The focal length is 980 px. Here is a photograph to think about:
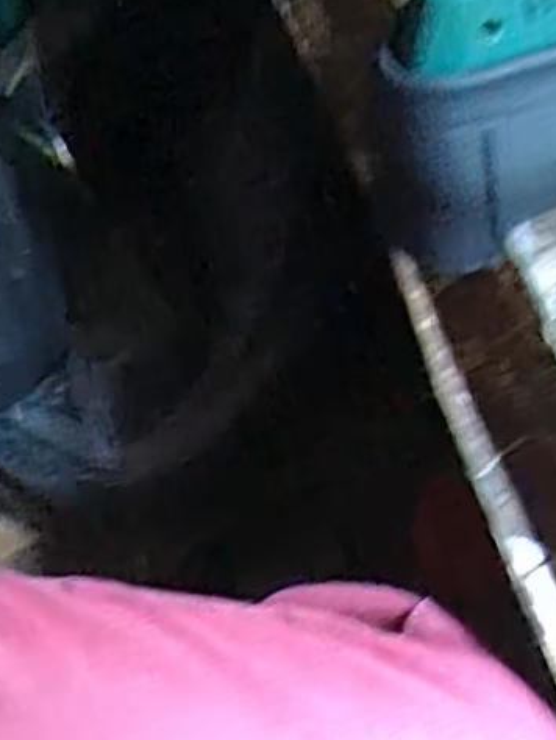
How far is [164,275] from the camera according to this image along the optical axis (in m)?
0.726

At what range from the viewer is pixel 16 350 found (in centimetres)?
71.9

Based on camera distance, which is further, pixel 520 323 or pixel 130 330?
pixel 130 330

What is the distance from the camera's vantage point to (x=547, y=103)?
322 mm

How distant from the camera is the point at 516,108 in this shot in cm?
31.9

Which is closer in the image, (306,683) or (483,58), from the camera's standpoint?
(483,58)

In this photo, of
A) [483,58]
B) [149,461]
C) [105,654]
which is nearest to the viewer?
[483,58]

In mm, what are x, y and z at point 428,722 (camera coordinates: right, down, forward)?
(52, 120, 345)

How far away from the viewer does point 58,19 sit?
0.811 meters

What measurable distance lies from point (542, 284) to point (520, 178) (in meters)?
0.043

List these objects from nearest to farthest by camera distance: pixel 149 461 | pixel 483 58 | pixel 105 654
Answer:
1. pixel 483 58
2. pixel 105 654
3. pixel 149 461

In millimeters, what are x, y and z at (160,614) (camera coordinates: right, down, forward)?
(-44, 90, 377)

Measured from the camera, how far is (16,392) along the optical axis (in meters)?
0.730

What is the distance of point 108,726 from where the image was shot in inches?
12.67

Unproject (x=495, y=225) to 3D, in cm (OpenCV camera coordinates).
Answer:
(8.0, -5.3, 35.3)

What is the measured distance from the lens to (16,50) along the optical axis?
0.808m

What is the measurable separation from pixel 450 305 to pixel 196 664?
17.3 cm

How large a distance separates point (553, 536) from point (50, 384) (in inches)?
17.90

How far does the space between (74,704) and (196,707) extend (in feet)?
0.128

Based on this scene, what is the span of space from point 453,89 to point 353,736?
216mm

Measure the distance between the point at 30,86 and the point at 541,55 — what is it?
1.975ft

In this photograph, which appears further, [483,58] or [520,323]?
[520,323]

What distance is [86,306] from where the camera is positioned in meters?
0.734
